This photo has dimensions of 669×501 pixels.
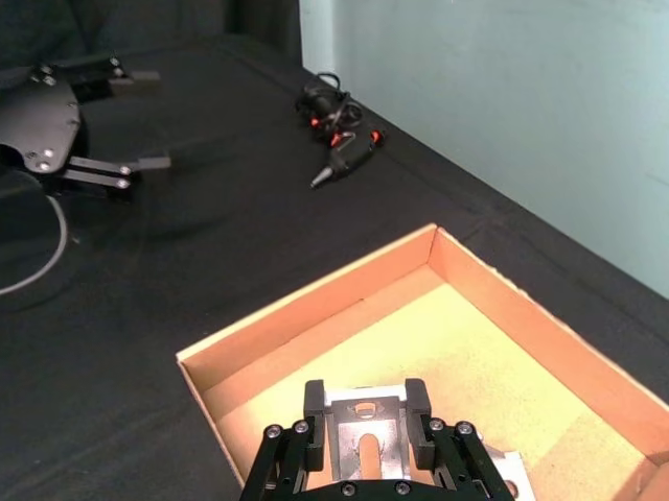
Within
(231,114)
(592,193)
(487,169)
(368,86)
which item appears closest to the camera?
(231,114)

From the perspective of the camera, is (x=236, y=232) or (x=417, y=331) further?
(x=236, y=232)

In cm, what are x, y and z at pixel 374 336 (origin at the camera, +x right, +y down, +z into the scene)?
(2.8, 5.9, 28.4)

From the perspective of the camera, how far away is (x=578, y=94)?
56.6 centimetres

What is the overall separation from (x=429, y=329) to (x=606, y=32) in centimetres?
48.4

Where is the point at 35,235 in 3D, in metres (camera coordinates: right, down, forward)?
(-0.248, -0.013, 0.338)

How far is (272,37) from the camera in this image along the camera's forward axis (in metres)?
0.857

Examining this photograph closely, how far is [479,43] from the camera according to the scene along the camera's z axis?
663 millimetres

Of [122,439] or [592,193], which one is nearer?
[122,439]

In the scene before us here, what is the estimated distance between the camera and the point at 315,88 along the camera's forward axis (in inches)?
17.79

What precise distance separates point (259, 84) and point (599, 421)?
53.0cm

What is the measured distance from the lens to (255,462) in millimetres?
124

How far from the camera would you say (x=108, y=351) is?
26.8 centimetres

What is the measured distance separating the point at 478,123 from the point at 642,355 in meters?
0.538

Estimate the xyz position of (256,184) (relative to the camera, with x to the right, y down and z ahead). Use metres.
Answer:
(-0.075, -0.066, 0.404)

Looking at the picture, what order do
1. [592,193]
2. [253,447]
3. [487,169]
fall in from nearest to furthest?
[253,447] → [592,193] → [487,169]

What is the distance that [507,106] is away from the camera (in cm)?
66.6

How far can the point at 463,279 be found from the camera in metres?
0.305

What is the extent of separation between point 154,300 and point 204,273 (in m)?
0.041

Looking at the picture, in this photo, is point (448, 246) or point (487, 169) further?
point (487, 169)

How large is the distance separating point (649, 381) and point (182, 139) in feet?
1.547

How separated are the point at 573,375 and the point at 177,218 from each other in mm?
326

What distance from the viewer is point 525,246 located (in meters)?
0.355
